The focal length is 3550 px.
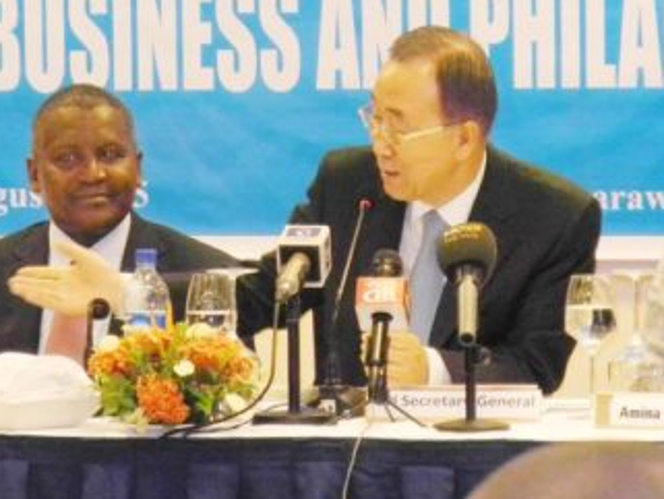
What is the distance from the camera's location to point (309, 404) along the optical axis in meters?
6.51

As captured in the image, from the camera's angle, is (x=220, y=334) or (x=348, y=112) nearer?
(x=220, y=334)

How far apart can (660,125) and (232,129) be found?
1.15 m

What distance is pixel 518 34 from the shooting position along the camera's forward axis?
9.27 m

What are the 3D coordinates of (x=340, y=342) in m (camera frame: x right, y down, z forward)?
(0.02, 0.21, 7.88)

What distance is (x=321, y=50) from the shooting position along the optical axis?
9371mm

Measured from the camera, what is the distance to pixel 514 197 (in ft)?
25.9

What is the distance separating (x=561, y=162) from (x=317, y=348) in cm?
185

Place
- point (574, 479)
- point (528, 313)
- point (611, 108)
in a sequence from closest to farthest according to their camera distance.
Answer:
point (574, 479) → point (528, 313) → point (611, 108)

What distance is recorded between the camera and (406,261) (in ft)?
25.8

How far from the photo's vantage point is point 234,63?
941 centimetres

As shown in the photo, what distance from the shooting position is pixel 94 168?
26.6ft

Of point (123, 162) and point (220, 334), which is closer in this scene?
point (220, 334)

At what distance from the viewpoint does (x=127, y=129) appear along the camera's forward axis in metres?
8.17

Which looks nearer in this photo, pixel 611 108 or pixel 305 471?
pixel 305 471

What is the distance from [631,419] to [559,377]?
1266 mm

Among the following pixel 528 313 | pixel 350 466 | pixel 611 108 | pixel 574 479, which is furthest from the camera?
pixel 611 108

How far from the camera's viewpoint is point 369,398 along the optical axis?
627 cm

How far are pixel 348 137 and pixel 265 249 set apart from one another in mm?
369

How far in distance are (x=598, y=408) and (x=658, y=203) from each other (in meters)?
3.10

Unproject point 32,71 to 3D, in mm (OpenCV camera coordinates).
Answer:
(-804, -477, 9511)

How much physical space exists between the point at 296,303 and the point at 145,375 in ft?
0.93

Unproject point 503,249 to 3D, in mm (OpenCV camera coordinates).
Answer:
(371, 0, 7680)
